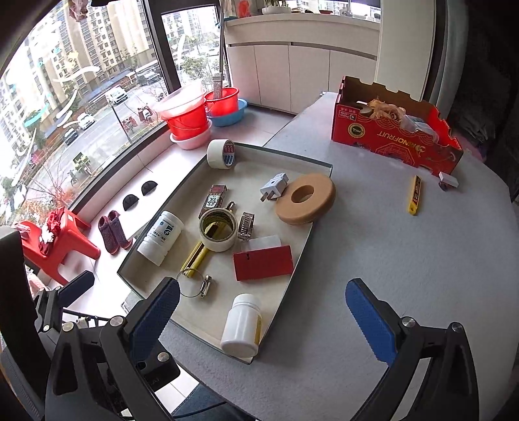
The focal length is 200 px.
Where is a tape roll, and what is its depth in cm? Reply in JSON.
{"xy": [220, 215], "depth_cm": 24.8}
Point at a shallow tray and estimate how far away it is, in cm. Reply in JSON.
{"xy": [200, 316], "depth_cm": 21.1}
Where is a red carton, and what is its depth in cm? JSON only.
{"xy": [382, 136], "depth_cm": 30.7}
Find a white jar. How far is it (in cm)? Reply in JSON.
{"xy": [242, 331], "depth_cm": 15.7}
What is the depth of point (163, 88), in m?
1.15
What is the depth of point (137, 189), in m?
1.16
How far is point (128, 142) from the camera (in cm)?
119.3
